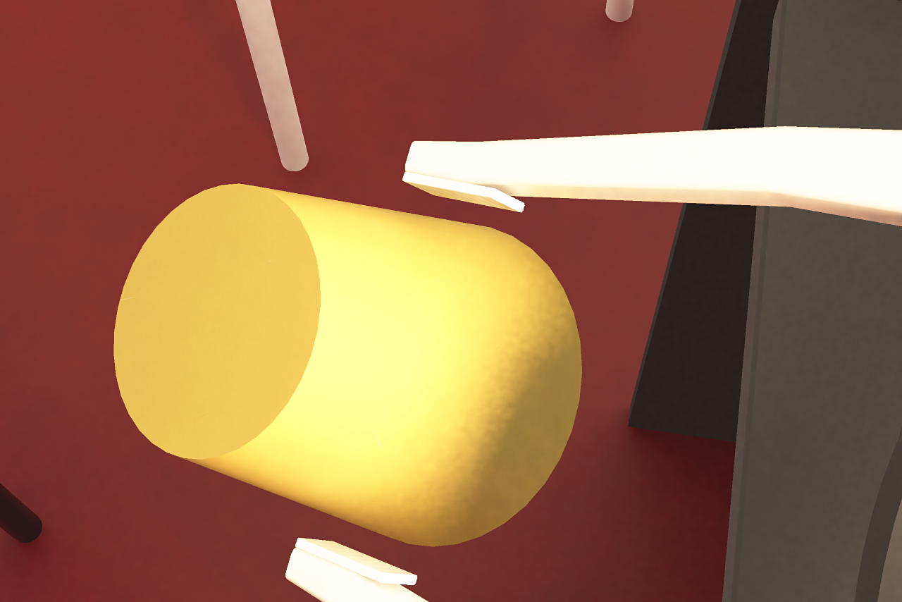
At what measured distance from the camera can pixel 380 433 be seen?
0.888 ft

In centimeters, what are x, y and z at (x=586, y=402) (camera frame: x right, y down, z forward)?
(12.7, 9.5, 130.8)

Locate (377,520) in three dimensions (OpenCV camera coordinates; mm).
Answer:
(-16, 47, 300)

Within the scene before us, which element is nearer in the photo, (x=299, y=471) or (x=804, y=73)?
(x=299, y=471)

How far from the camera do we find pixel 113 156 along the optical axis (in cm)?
143.0

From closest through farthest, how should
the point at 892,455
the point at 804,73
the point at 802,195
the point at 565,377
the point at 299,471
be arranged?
the point at 892,455 < the point at 802,195 < the point at 299,471 < the point at 565,377 < the point at 804,73

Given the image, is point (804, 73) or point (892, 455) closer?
point (892, 455)

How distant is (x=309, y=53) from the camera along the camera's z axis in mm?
1474

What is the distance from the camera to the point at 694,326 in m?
1.067

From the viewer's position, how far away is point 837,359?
536mm

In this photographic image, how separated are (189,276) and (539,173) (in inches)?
2.80

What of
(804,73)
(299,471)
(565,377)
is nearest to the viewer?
(299,471)

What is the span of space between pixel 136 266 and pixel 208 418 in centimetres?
4.0

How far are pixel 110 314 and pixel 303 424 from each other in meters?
1.142

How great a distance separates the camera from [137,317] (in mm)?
280

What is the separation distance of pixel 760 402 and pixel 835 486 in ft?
0.134

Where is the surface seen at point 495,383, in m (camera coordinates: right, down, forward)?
(0.009, 0.017, 0.287)

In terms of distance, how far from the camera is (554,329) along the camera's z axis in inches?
12.00

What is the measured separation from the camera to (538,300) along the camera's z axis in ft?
0.999

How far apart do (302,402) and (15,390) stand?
1.144 m

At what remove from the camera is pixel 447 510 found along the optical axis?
0.299 m

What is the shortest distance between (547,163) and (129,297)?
3.48 inches

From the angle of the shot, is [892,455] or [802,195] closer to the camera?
[892,455]
